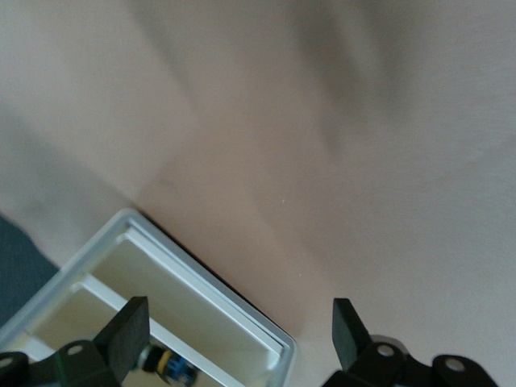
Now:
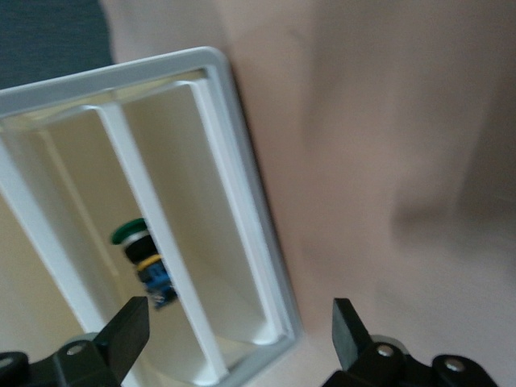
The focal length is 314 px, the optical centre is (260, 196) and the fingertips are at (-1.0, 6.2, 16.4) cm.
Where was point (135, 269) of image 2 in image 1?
[157, 374]
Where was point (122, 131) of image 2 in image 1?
[102, 288]
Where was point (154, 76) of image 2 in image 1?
[102, 244]
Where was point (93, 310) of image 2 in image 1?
out of view
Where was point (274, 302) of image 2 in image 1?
[261, 332]
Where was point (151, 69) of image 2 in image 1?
[100, 241]
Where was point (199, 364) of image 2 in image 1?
out of view
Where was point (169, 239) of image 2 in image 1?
[169, 334]
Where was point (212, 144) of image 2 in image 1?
[159, 262]
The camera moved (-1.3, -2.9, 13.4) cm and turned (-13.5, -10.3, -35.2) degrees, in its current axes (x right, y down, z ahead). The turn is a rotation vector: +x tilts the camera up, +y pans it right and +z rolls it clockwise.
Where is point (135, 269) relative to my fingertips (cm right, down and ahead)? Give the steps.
In image 1: (157, 374)
Lens distortion: small
Without the rotation = (157, 374) rotated by (13.5, 10.3, 35.2) degrees = (167, 221)
Disparity in y = 221 − 269 = -48 px
Pixels from centre = 221 − 196 = 25 px
Depth = (focal length × move down − pixels from centre × move ahead) / disparity = (314 × (-2.9) − 25 × 13.4) / (-48) = (-910.6 − 335) / (-48) = -1245.6 / (-48) = 25.9 cm
Right of the camera = (x − centre x) × depth / focal length = (135 − 260) × 25.9 / 314 = -10.3 cm
Down from the camera = (y − centre y) × depth / focal length = (269 − 196) × 25.9 / 314 = 6.0 cm
From the fingertips = (right, down, depth) − fingertips = (-10.3, 6.0, 25.9) − (-1.0, 6.2, 16.4) = (-9.3, -0.2, 9.5) cm
Between the fingers? no
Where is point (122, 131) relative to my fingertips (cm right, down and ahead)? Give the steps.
In image 1: (102, 288)
Lens distortion: small
Without the rotation = (102, 288) rotated by (13.5, 10.3, 35.2) degrees = (165, 130)
Disparity in x = 165 − 122 = 43 px
Pixels from centre = 165 − 260 = -95 px
Depth = (focal length × move right − pixels from centre × move ahead) / disparity = (314 × (-1.3) − (-95) × 13.4) / 43 = (-408.2 − (-1273)) / 43 = 864.8 / 43 = 20.1 cm
Right of the camera = (x − centre x) × depth / focal length = (122 − 260) × 20.1 / 314 = -8.8 cm
Down from the camera = (y − centre y) × depth / focal length = (131 − 196) × 20.1 / 314 = -4.2 cm
From the fingertips = (right, down, depth) − fingertips = (-8.8, -4.2, 20.1) − (-1.0, 6.2, 16.4) = (-7.8, -10.4, 3.7) cm
Between the fingers? no
